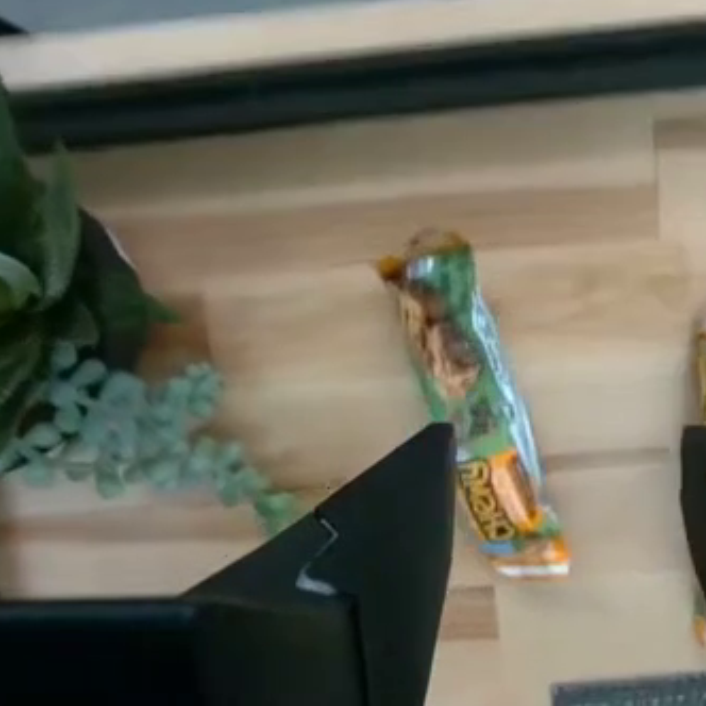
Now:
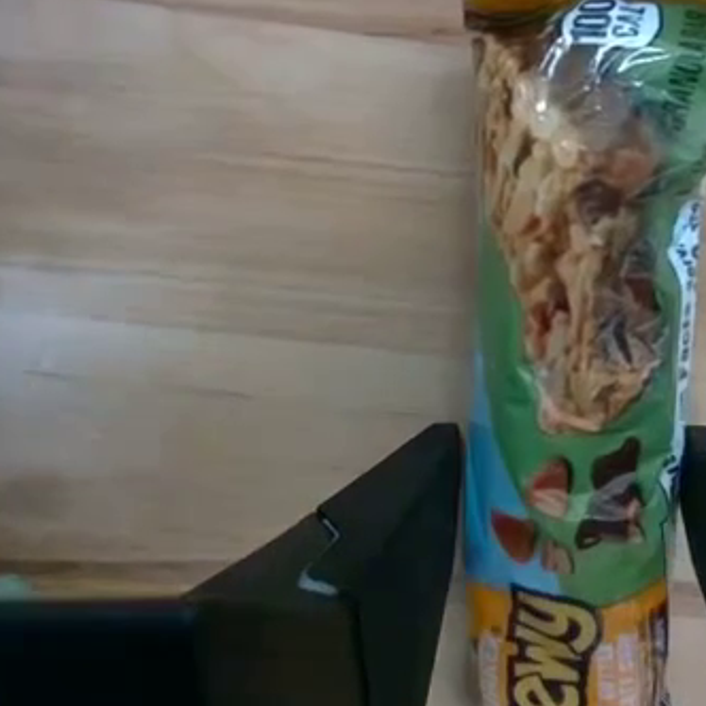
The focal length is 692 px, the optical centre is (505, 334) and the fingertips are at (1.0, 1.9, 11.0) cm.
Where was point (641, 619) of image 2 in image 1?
[505, 462]
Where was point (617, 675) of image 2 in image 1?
[504, 485]
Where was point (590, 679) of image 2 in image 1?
[495, 490]
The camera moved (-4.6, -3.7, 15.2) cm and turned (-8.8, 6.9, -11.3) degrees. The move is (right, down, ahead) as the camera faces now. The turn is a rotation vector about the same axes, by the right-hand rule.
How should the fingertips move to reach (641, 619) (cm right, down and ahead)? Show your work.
Same point in image 1: (505, 462)
Lens distortion: small
Without the rotation = (505, 462) rotated by (8.8, -6.9, 11.3) degrees = (408, 345)
Parallax in y = 345 - 619 = -274 px
Pixels from centre = 345 - 334 = 11 px
Depth = (focal length × move down - pixels from centre × move ahead) / parallax = (692 × (-3.7) - 11 × 15.2) / (-274) = (-2560.4 - 167.2) / (-274) = -2727.6 / (-274) = 10.0 cm
Right of the camera = (x - centre x) × depth / focal length = (641 - 505) × 10.0 / 692 = 2.0 cm
Down from the camera = (y - centre y) × depth / focal length = (619 - 334) × 10.0 / 692 = 4.1 cm
Offset = (right, down, depth) - fingertips = (2.0, 4.1, 10.0) - (1.0, 1.9, 11.0) = (1.0, 2.2, -1.0) cm
Between the fingers? maybe
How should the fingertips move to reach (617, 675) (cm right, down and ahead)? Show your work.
Same point in image 1: (504, 485)
Lens distortion: small
Without the rotation = (504, 485) rotated by (8.8, -6.9, 11.3) degrees = (403, 367)
Parallax in y = 367 - 675 = -308 px
Pixels from centre = 367 - 334 = 33 px
Depth = (focal length × move down - pixels from centre × move ahead) / parallax = (692 × (-3.7) - 33 × 15.2) / (-308) = (-2560.4 - 501.6) / (-308) = -3062 / (-308) = 9.9 cm
Right of the camera = (x - centre x) × depth / focal length = (617 - 505) × 9.9 / 692 = 1.6 cm
Down from the camera = (y - centre y) × depth / focal length = (675 - 334) × 9.9 / 692 = 4.9 cm
Offset = (right, down, depth) - fingertips = (1.6, 4.9, 9.9) - (1.0, 1.9, 11.0) = (0.6, 3.0, -1.1) cm
Between the fingers? no
